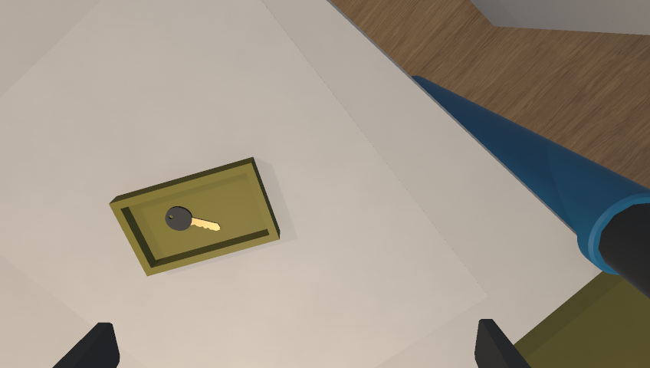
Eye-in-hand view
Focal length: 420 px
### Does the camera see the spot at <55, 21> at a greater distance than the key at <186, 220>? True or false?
false

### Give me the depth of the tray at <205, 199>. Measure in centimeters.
Roughly 38.4 cm.

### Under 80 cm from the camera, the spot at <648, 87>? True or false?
false

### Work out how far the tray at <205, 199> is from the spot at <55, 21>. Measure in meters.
It comes to 0.181 m.

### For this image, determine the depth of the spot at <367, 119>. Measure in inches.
14.5 in from the camera.

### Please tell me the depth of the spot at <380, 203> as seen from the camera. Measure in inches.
It's 15.7 in away.

